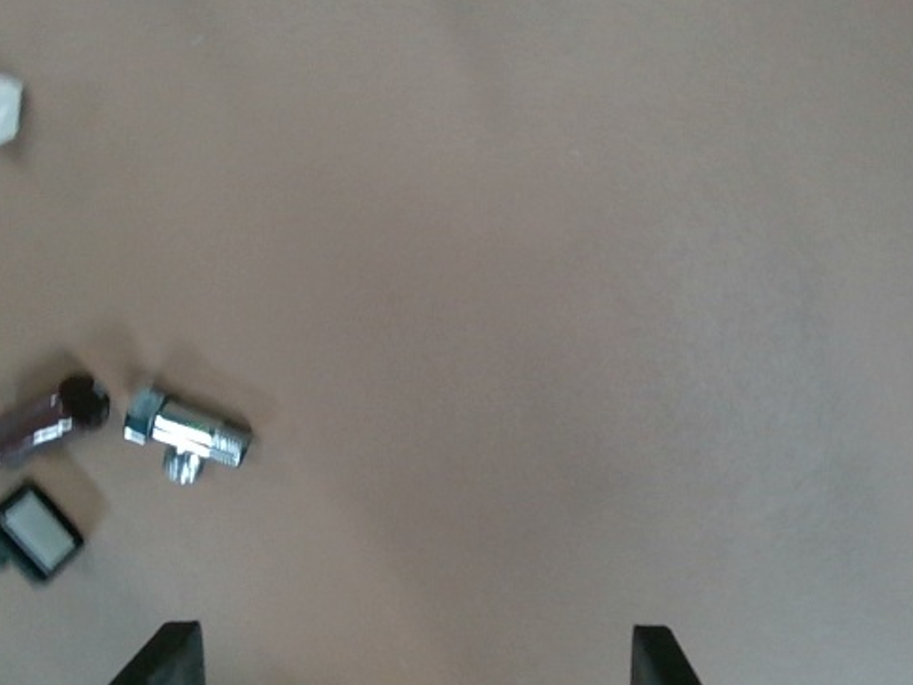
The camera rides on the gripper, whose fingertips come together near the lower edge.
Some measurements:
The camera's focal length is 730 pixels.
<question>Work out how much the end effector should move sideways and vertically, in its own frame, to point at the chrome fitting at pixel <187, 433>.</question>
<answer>left by 12.4 cm; up by 2.4 cm</answer>
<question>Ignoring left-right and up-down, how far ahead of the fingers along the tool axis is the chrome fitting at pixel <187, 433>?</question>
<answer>roughly 19.4 cm</answer>
